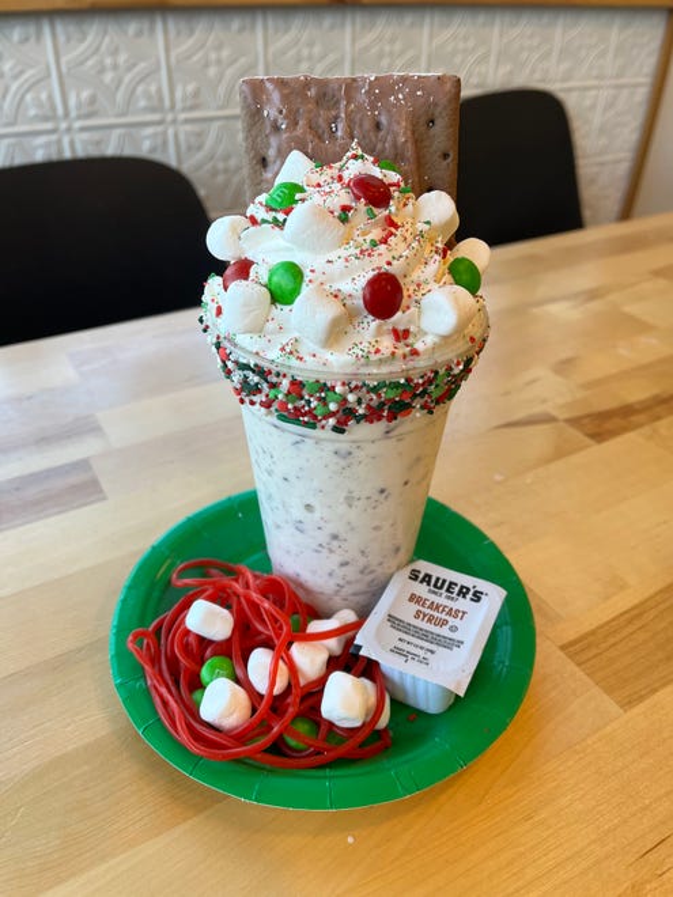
Can I get the width of the syrup packet, in mm? 47
What would you say the width of the cookies and cream shake is, in mm? 95
What does the mini marshmallow near (313,229) measure across, in mm? 18
Does the width of the drink cup exceed 40 mm? Yes.
Would a ruler show the green paper plate as wider than 120 mm? Yes.
